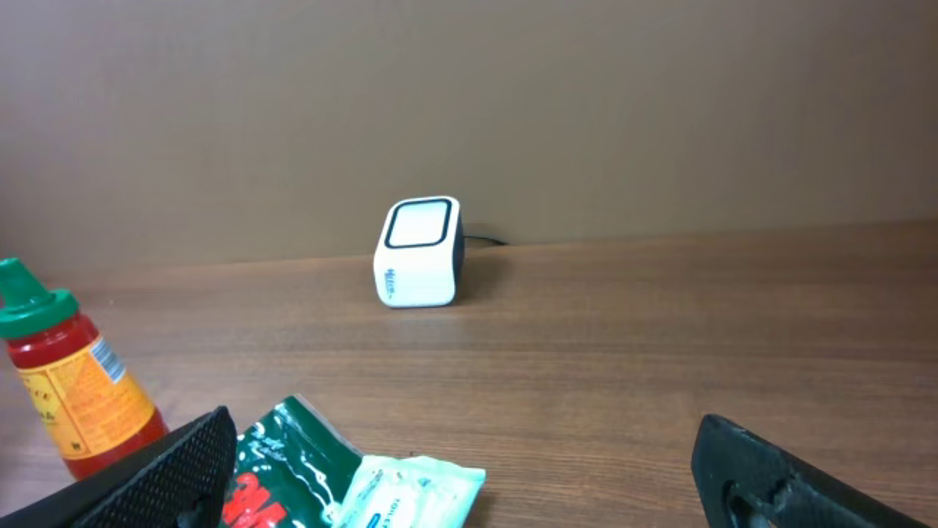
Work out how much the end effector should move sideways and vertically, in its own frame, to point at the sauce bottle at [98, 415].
Go 24.5 cm left and 15.2 cm down.

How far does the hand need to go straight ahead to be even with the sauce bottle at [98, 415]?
The sauce bottle at [98, 415] is 16.9 cm ahead.

